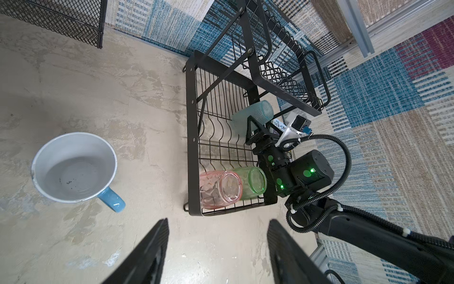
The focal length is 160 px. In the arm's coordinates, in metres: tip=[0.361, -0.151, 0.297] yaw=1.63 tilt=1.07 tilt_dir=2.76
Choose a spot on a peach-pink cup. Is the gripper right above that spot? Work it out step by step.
Peach-pink cup: at (218, 188)
Going straight down, the gripper lands at: (126, 223)
Gap right in the picture ≈ 0.128 m
Gap up in the picture ≈ 0.057 m
Picture right, in the arm's axes = (cos(yaw), sin(yaw)) = (cos(1.63), sin(1.63)) = (-0.059, 0.998)
Picture up, in the arm's axes = (-sin(yaw), cos(yaw)) = (-0.998, -0.059)
Move = gap right × picture right + gap up × picture up = 0.128 × (-0.059, 0.998) + 0.057 × (-0.998, -0.059) = (-0.064, 0.124) m
Goal = tip + move = (0.361, -0.151) + (-0.064, 0.124) = (0.297, -0.027) m
Distance to move = √((-0.064)² + 0.124²) = 0.140 m
Lined up (within 0.02 m)? 0.140 ≥ 0.02, so no
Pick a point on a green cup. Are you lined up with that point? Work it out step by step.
Green cup: at (254, 180)
Going straight down, the gripper lands at: (126, 223)
Gap right in the picture ≈ 0.230 m
Gap up in the picture ≈ 0.082 m
Picture right, in the arm's axes = (cos(yaw), sin(yaw)) = (cos(1.63), sin(1.63)) = (-0.059, 0.998)
Picture up, in the arm's axes = (-sin(yaw), cos(yaw)) = (-0.998, -0.059)
Move = gap right × picture right + gap up × picture up = 0.230 × (-0.059, 0.998) + 0.082 × (-0.998, -0.059) = (-0.095, 0.225) m
Goal = tip + move = (0.361, -0.151) + (-0.095, 0.225) = (0.266, 0.074) m
Distance to move = √((-0.095)² + 0.225²) = 0.244 m
Lined up (within 0.02 m)? 0.244 ≥ 0.02, so no
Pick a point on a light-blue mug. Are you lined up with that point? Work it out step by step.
Light-blue mug: at (73, 167)
Going straight down, the gripper lands at: (126, 223)
Gap right in the picture ≈ -0.101 m
Gap up in the picture ≈ 0.080 m
Picture right, in the arm's axes = (cos(yaw), sin(yaw)) = (cos(1.63), sin(1.63)) = (-0.059, 0.998)
Picture up, in the arm's axes = (-sin(yaw), cos(yaw)) = (-0.998, -0.059)
Move = gap right × picture right + gap up × picture up = -0.101 × (-0.059, 0.998) + 0.080 × (-0.998, -0.059) = (-0.074, -0.106) m
Goal = tip + move = (0.361, -0.151) + (-0.074, -0.106) = (0.287, -0.257) m
Distance to move = √((-0.074)² + (-0.106)²) = 0.129 m
Lined up (within 0.02 m)? 0.129 ≥ 0.02, so no
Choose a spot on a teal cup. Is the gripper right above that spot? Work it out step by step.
Teal cup: at (255, 113)
Going straight down, the gripper lands at: (126, 223)
Gap right in the picture ≈ 0.257 m
Gap up in the picture ≈ 0.268 m
Picture right, in the arm's axes = (cos(yaw), sin(yaw)) = (cos(1.63), sin(1.63)) = (-0.059, 0.998)
Picture up, in the arm's axes = (-sin(yaw), cos(yaw)) = (-0.998, -0.059)
Move = gap right × picture right + gap up × picture up = 0.257 × (-0.059, 0.998) + 0.268 × (-0.998, -0.059) = (-0.283, 0.241) m
Goal = tip + move = (0.361, -0.151) + (-0.283, 0.241) = (0.078, 0.090) m
Distance to move = √((-0.283)² + 0.241²) = 0.372 m
Lined up (within 0.02 m)? 0.372 ≥ 0.02, so no
